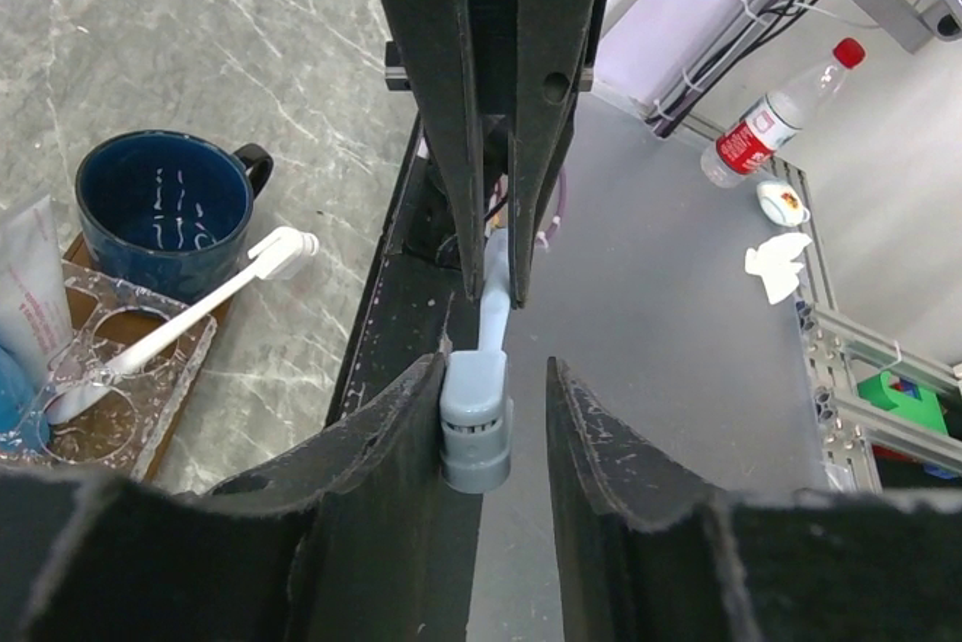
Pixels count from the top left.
Input: need to line the fingers up with the white tube at x=2, y=274, which way, left or right?
Output: left
Input: How far in front of the tool tip does the dark blue mug sit along the approach axis, ignoring sideways offset?
Output: approx. 8.9 inches
Input: How far is the white toothbrush at x=280, y=255 in front of your fingers, counting only the direction they point?
Output: approx. 4.7 inches
